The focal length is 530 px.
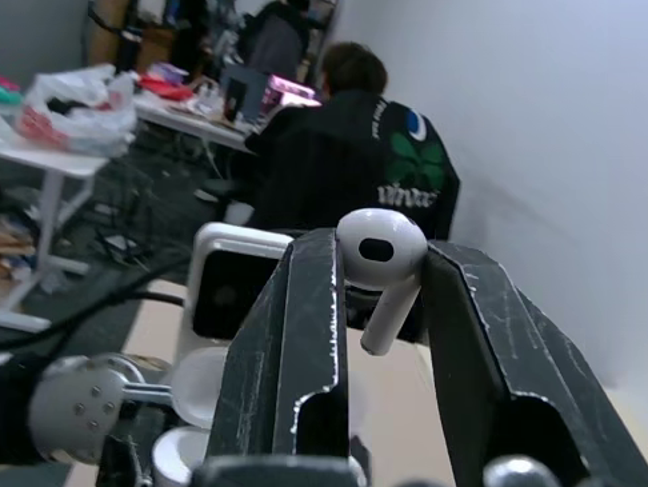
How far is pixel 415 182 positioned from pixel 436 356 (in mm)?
1246

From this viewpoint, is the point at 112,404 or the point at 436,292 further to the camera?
the point at 112,404

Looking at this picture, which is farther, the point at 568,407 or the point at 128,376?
the point at 128,376

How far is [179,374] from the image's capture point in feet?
0.652

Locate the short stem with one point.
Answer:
[382, 318]

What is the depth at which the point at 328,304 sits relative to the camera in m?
0.070

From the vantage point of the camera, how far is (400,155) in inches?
50.05

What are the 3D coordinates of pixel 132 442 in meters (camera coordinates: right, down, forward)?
(-0.058, 0.060, 0.163)

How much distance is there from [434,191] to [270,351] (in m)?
1.318

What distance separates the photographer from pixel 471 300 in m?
0.071

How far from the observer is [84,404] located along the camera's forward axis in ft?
0.916

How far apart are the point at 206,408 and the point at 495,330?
5.85 inches

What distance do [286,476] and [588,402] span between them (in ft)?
0.119

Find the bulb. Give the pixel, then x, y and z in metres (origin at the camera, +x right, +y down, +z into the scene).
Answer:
(382,248), at (0.011, 0.001, 0.101)

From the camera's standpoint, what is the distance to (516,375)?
61mm

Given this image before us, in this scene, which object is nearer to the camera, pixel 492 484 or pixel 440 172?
pixel 492 484

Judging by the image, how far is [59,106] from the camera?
1.477 meters

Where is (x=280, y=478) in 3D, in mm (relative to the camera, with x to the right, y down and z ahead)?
(-4, 20, 47)

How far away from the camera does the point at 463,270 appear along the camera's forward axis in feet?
0.254
